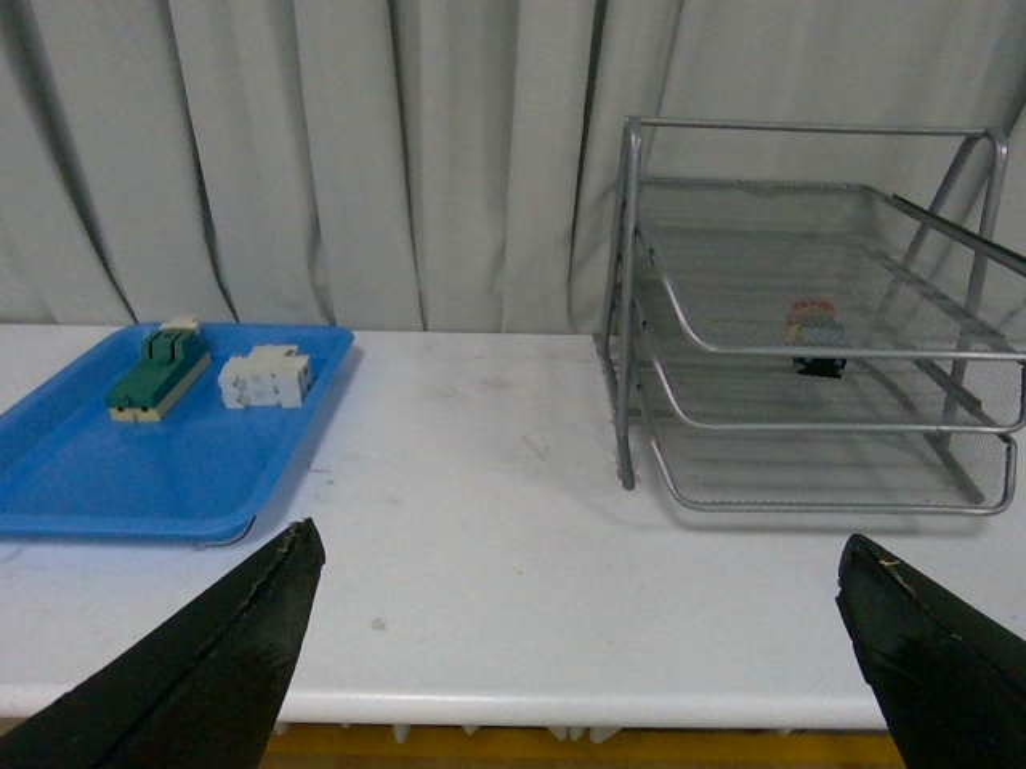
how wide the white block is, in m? The white block: about 0.085 m.
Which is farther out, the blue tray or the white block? The farther one is the white block.
